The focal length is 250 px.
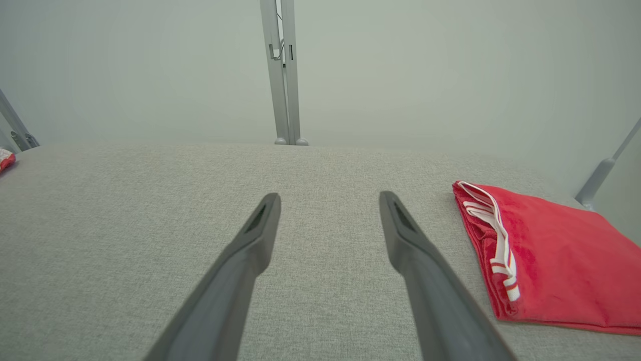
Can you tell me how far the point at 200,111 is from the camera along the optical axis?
761mm

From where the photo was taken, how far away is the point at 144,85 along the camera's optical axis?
73.2cm

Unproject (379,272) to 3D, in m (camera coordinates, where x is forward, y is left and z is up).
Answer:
(0.241, -0.060, -0.091)

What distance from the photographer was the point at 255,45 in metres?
0.64

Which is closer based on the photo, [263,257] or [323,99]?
[263,257]

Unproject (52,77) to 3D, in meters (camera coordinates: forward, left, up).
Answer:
(0.743, 0.851, 0.324)

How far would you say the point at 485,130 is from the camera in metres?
0.70

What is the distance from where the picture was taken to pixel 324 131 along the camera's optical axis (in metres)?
0.76

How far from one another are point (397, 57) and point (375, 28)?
0.09 m

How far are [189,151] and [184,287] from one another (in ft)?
0.96

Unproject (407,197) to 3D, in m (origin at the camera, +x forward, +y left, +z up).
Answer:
(0.334, -0.120, -0.024)

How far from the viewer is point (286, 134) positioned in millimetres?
778

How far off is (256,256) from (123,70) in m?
0.91

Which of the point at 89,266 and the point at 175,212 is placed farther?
the point at 175,212

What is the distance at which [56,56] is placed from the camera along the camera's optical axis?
0.70 metres

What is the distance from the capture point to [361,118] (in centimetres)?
71.9

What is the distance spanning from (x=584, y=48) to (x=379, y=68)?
0.49 meters

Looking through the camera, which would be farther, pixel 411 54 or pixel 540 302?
pixel 411 54

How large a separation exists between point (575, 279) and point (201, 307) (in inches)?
12.20

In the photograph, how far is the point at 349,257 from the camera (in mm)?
254

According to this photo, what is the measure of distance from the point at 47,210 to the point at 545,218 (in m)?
0.62

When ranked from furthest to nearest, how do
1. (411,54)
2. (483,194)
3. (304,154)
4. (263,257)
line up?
(411,54), (304,154), (483,194), (263,257)

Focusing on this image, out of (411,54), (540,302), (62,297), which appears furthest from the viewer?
(411,54)
